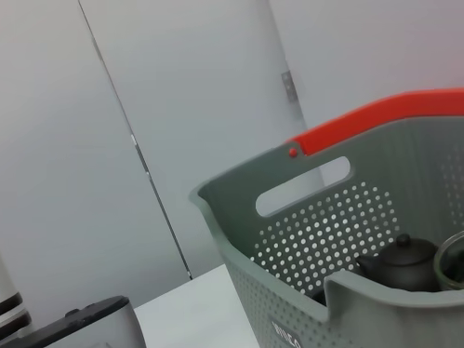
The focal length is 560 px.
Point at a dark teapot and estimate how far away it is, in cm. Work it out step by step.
Pixel: (403, 265)
Opposite edges: (356, 259), (432, 263)
Apparent size = √((432 − 356)² + (263 − 259)²) = 76 px
Actual size ≈ 7.8 cm
Distance from the camera = focal length × actual size / apparent size = 560 × 7.8 / 76 = 57.5 cm
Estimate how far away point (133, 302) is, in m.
0.922
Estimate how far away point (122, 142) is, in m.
0.848
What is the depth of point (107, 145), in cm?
84.6
